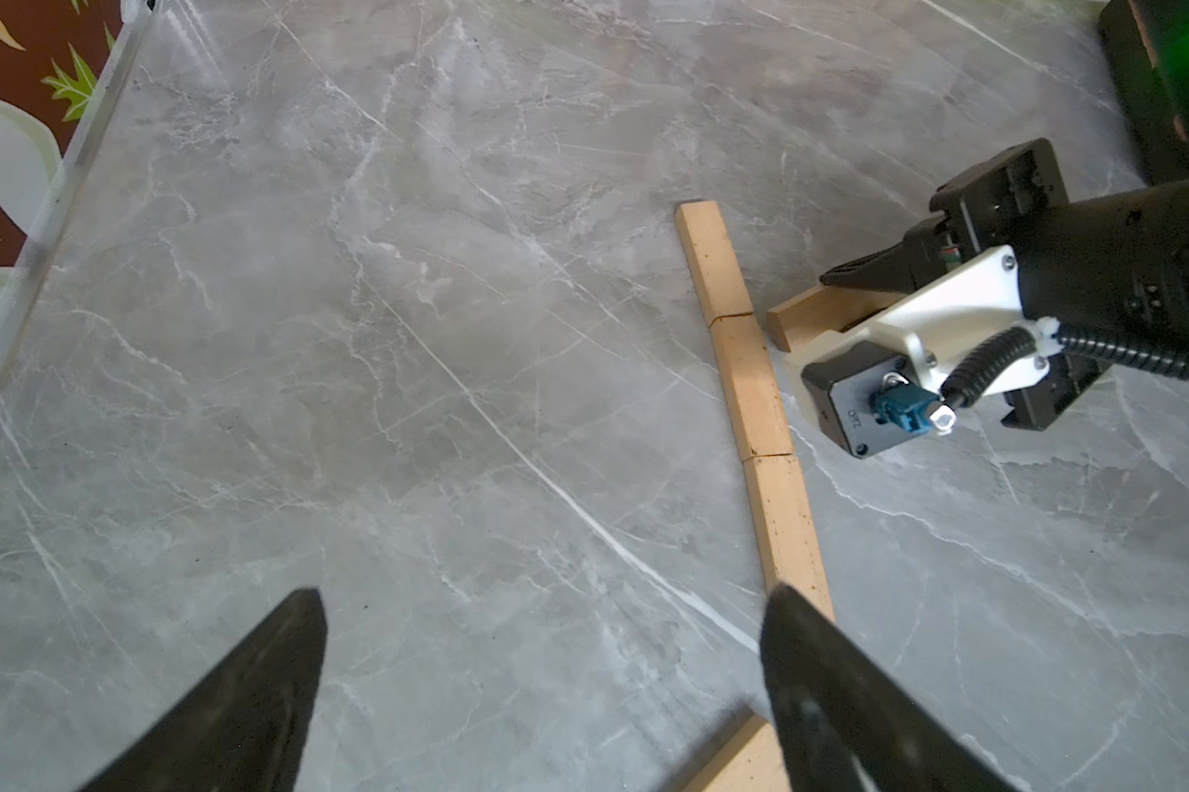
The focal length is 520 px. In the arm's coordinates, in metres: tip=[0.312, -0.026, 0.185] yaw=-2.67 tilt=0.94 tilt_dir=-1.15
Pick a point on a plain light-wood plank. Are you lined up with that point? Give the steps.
Plain light-wood plank: at (757, 752)
Going straight down, the gripper lands at: (517, 611)
Offset right in the image ≈ 0.103 m
Offset up in the image ≈ -0.050 m
Image right, in the arm's axes = (cos(yaw), sin(yaw)) = (cos(-2.67), sin(-2.67)) = (-0.891, -0.454)
Image up, in the arm's axes = (-sin(yaw), cos(yaw)) = (0.454, -0.891)
Move = offset right * image right + offset up * image up = 0.103 * (-0.891, -0.454) + (-0.050) * (0.454, -0.891) = (-0.114, -0.002) m
Goal = tip + move = (0.312, -0.026) + (-0.114, -0.002) = (0.198, -0.028) m
Distance to move = sqrt((-0.114)^2 + (-0.002)^2) = 0.114 m
Lined up (within 0.02 m)? 0.114 >= 0.02, so no
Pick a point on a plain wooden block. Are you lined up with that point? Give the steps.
Plain wooden block: at (773, 474)
Going straight down, the gripper lands at: (517, 611)
Offset right in the image ≈ 0.131 m
Offset up in the image ≈ 0.058 m
Image right, in the arm's axes = (cos(yaw), sin(yaw)) = (cos(-2.67), sin(-2.67)) = (-0.891, -0.454)
Image up, in the arm's axes = (-sin(yaw), cos(yaw)) = (0.454, -0.891)
Move = offset right * image right + offset up * image up = 0.131 * (-0.891, -0.454) + 0.058 * (0.454, -0.891) = (-0.090, -0.111) m
Goal = tip + move = (0.312, -0.026) + (-0.090, -0.111) = (0.222, -0.137) m
Distance to move = sqrt((-0.090)^2 + (-0.111)^2) = 0.143 m
Lined up (within 0.02 m)? 0.143 >= 0.02, so no
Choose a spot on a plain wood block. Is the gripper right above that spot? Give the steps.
Plain wood block: at (701, 223)
Going straight down, the gripper lands at: (517, 611)
Offset right in the image ≈ 0.111 m
Offset up in the image ≈ 0.203 m
Image right, in the arm's axes = (cos(yaw), sin(yaw)) = (cos(-2.67), sin(-2.67)) = (-0.891, -0.454)
Image up, in the arm's axes = (-sin(yaw), cos(yaw)) = (0.454, -0.891)
Move = offset right * image right + offset up * image up = 0.111 * (-0.891, -0.454) + 0.203 * (0.454, -0.891) = (-0.007, -0.231) m
Goal = tip + move = (0.312, -0.026) + (-0.007, -0.231) = (0.305, -0.257) m
Distance to move = sqrt((-0.007)^2 + (-0.231)^2) = 0.231 m
Lined up (within 0.02 m)? 0.231 >= 0.02, so no
